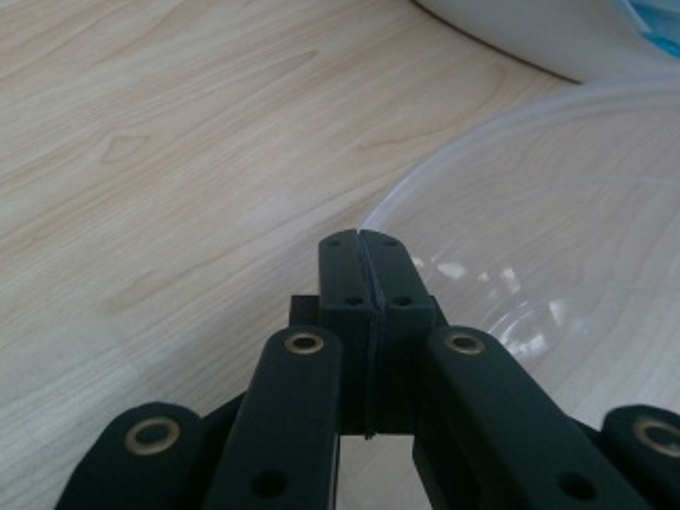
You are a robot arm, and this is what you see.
From the lens, the point at (292, 22) is about 22.9 cm away.
From the lens, the point at (528, 336) is about 17.1 cm away.
From the lens, the point at (215, 385) is about 14.1 cm away.
From the lens, the point at (117, 279) is about 15.2 cm away.
From the lens, the point at (294, 64) is about 21.5 cm away.
From the lens, the point at (593, 277) is about 18.5 cm away.
